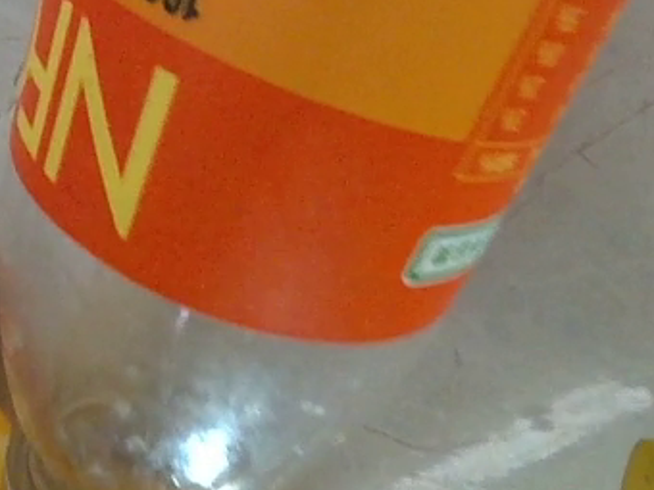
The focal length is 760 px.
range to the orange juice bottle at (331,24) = 5.7 cm
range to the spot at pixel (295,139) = 6.1 cm
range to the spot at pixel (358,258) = 6.8 cm
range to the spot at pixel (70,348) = 8.1 cm
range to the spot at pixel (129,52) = 6.2 cm
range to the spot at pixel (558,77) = 6.7 cm
